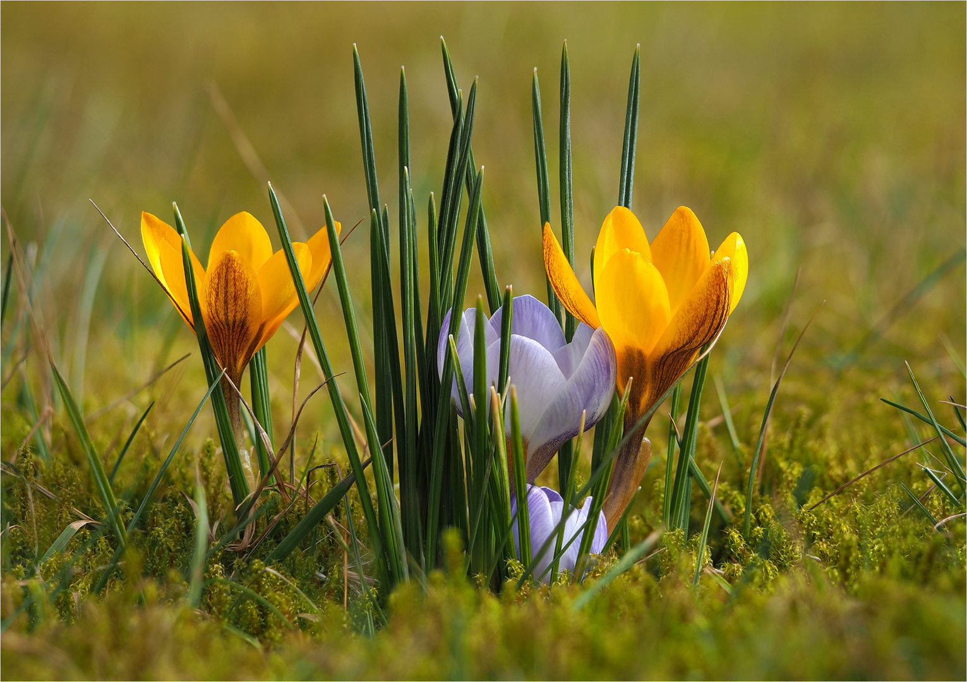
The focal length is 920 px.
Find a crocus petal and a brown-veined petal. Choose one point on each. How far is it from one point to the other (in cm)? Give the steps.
Crocus petal: at (575, 403), depth ≈ 20.5 cm
Brown-veined petal: at (690, 330), depth ≈ 20.1 cm
Gap in the image plane ≈ 2.9 cm
Depth gap = 20.5 - 20.1 = 0.4 cm
Distance = √(gap in the image plane² + depth gap²) = √(2.9² + 0.4²) = 2.9 cm
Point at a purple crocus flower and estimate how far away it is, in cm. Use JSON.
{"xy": [540, 376], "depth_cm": 20.6}
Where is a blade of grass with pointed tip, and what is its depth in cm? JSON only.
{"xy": [327, 365], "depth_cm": 21.4}
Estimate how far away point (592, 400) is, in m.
0.206
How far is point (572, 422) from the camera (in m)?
0.208
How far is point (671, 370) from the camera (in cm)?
21.2
